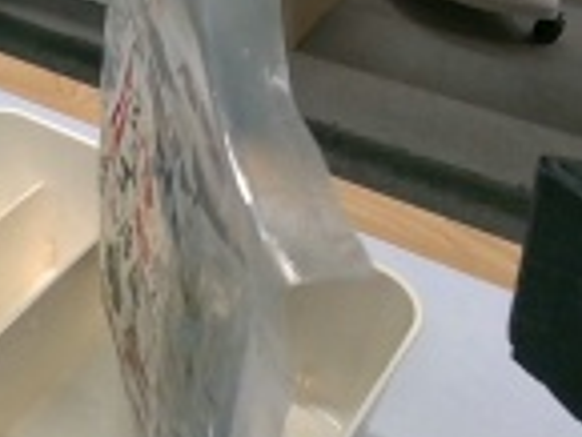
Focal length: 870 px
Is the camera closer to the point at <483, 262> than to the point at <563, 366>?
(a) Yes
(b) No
b
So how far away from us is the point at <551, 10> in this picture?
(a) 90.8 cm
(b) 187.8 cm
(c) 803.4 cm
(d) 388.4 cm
b
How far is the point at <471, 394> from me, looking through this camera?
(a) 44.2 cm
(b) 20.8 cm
a
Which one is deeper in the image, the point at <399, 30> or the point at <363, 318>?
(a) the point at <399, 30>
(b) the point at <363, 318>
a
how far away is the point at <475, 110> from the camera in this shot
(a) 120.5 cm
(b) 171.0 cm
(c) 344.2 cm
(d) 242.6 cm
b
